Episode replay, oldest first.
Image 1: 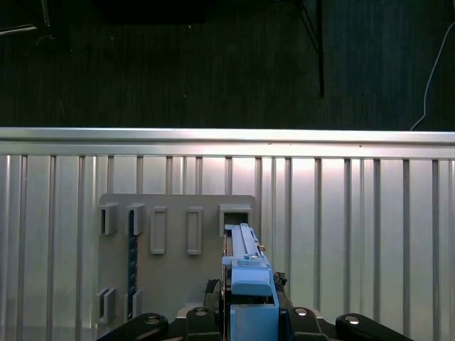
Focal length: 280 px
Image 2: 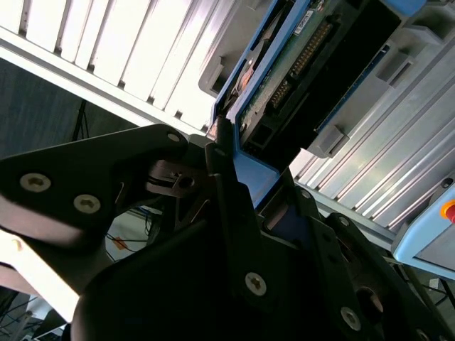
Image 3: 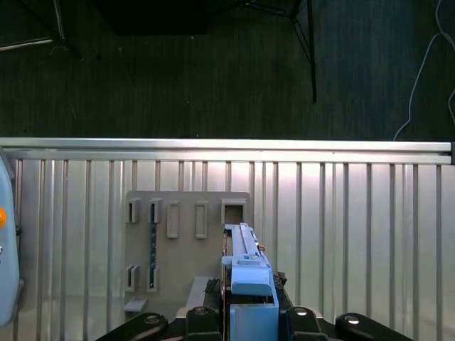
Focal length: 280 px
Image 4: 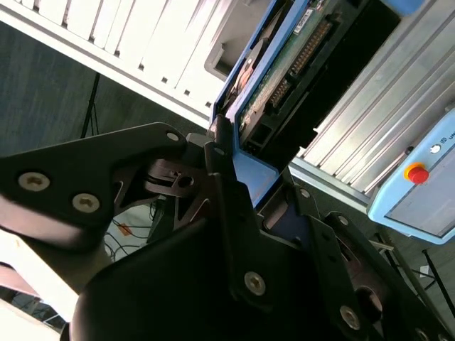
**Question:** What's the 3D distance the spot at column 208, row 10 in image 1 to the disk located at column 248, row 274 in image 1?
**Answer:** 132.5 cm.

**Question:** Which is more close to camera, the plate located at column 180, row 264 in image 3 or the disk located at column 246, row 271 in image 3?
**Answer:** The disk.

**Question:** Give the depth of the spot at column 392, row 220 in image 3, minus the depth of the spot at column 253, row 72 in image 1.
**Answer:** -73.2 cm.

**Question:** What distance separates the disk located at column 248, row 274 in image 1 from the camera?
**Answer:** 13.1 cm.

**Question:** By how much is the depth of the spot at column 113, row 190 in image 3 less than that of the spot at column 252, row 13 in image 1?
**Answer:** 73.9 cm.

